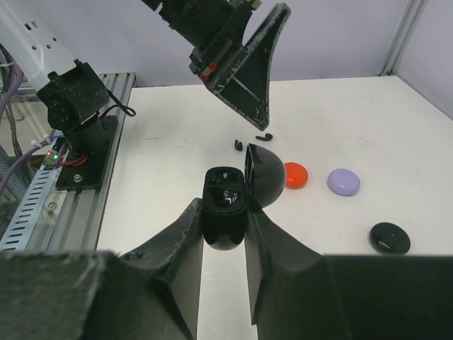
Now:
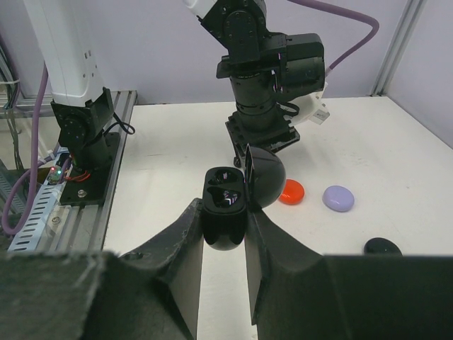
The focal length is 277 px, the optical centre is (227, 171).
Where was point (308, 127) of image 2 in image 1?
[313, 108]
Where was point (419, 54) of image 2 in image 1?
[433, 28]
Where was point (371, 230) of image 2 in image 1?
[378, 215]
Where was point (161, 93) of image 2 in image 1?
[160, 75]
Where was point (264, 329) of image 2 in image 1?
on the gripper
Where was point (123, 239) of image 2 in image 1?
[120, 224]
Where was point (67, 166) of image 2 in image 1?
[64, 150]
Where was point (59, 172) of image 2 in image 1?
[55, 157]
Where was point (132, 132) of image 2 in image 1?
[133, 114]
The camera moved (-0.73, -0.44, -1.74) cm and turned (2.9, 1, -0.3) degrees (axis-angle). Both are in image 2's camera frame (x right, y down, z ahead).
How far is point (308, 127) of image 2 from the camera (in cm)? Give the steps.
In image 1: (313, 108)
Lens distortion: small
With the camera's turn undone = (313, 108) rotated by (-2.9, -1, 0.3) degrees = (307, 123)
Parallax in y = 123 - 127 = -4 px, too small to triangulate
Estimated depth ~ 63.8 cm
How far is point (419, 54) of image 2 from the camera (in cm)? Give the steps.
In image 1: (433, 28)
Lens distortion: small
With the camera's turn undone = (433, 28) rotated by (-2.9, -1, 0.3) degrees = (421, 48)
Parallax in y = 48 - 54 = -6 px, too small to triangulate
Estimated depth ~ 69.2 cm
